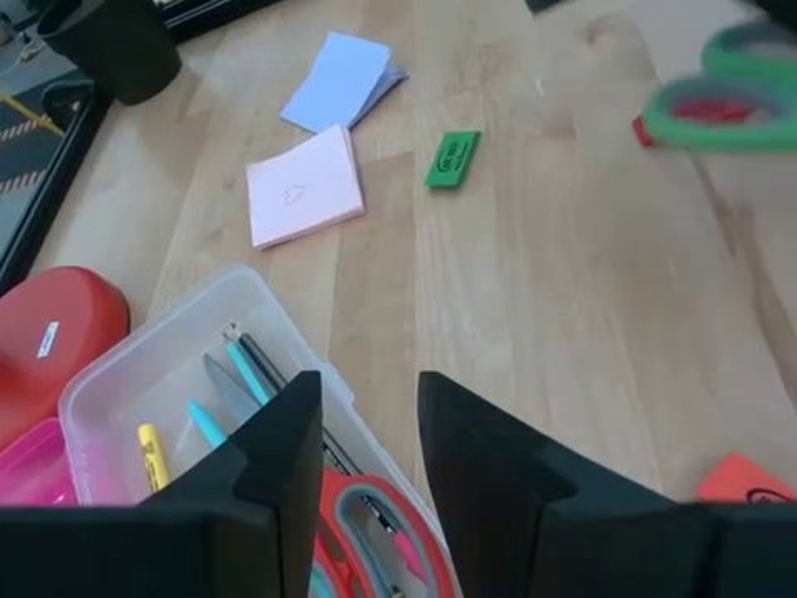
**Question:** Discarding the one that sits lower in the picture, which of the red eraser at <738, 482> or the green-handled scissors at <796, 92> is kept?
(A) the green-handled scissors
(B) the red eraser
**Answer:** (A)

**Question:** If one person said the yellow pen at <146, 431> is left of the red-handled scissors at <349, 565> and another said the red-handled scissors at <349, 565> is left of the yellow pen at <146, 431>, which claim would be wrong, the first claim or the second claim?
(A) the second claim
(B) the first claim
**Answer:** (A)

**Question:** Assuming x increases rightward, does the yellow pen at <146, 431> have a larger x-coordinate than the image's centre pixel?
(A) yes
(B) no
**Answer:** (B)

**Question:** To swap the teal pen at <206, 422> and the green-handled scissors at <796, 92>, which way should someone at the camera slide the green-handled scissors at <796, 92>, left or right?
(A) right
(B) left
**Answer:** (B)

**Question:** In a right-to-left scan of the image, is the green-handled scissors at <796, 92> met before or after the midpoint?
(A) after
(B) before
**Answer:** (B)

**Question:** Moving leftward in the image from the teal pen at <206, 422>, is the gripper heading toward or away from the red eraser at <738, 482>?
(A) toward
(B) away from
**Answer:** (B)

